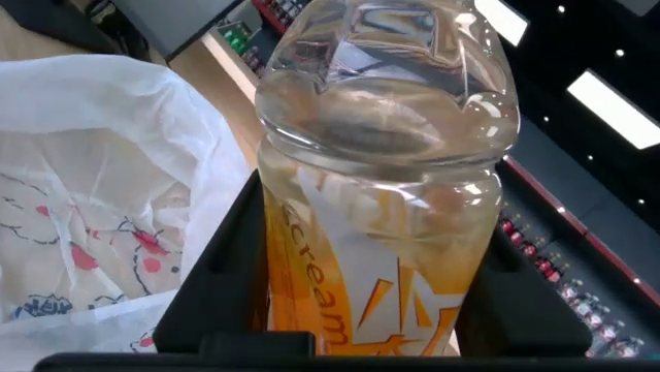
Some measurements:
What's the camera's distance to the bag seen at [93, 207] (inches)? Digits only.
13.7
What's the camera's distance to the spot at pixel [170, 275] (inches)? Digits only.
13.9
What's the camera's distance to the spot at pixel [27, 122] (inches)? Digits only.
12.5
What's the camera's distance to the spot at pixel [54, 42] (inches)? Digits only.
20.9
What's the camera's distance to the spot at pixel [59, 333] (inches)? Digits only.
8.8
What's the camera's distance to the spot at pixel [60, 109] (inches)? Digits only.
13.3
